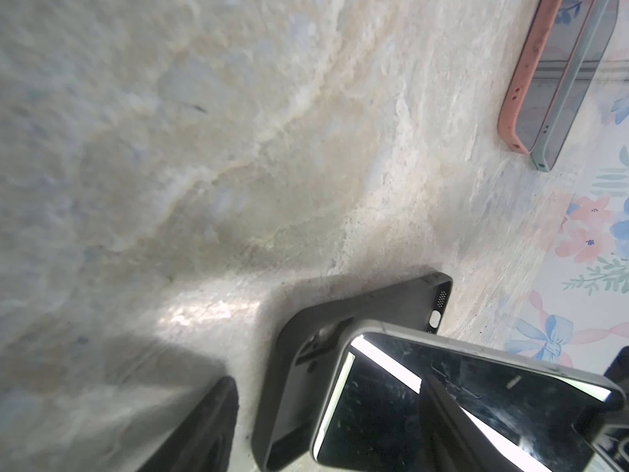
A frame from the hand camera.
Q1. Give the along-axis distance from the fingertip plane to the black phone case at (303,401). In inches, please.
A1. 0.7 inches

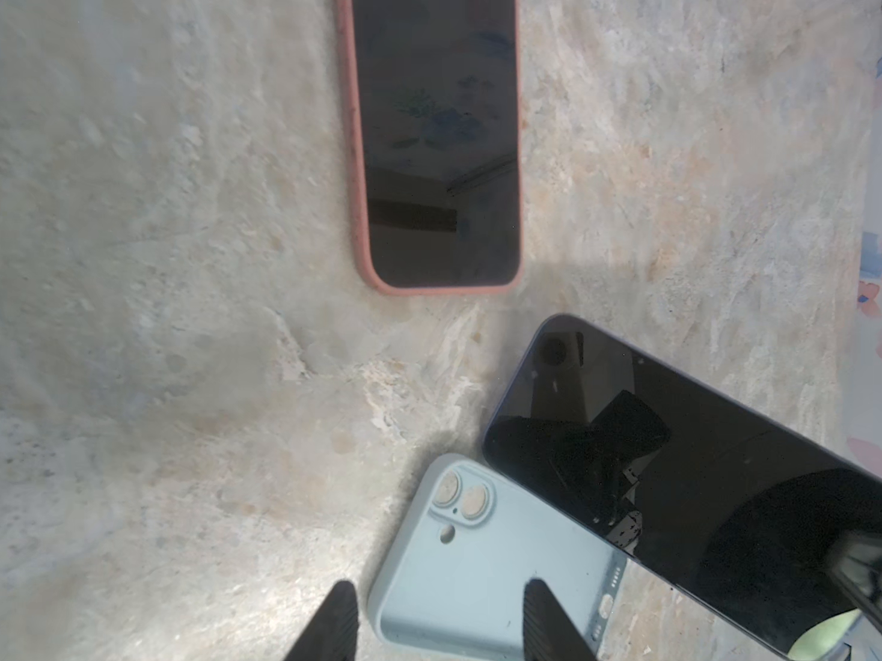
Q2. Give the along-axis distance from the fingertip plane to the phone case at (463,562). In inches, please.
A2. 2.6 inches

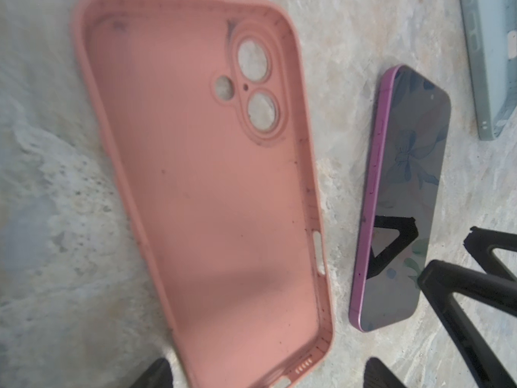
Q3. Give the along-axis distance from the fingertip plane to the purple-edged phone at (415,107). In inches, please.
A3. 4.1 inches

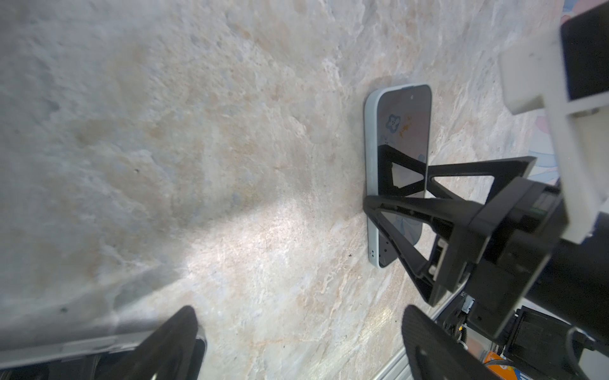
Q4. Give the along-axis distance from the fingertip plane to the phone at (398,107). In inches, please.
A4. 4.5 inches

